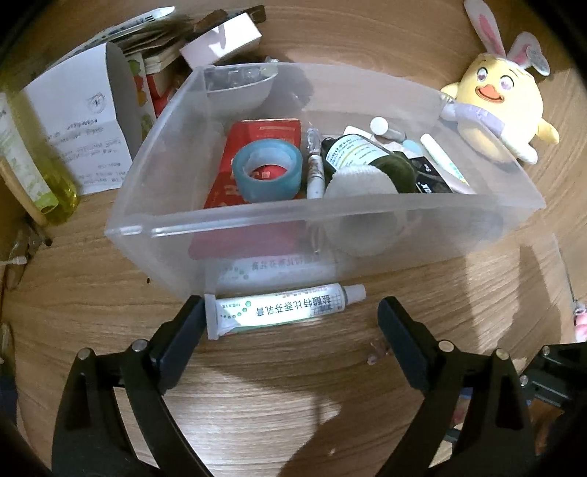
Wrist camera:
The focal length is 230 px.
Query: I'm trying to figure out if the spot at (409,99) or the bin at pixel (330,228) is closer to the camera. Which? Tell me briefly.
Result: The bin at pixel (330,228), by the look of it.
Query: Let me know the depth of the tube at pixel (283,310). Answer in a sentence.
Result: Its depth is about 11 cm.
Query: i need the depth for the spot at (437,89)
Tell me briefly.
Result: About 26 cm.
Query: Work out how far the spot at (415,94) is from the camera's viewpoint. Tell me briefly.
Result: Somewhere near 17 cm.
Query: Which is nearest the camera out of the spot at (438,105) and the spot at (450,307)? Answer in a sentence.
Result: Pretty sure it's the spot at (450,307).
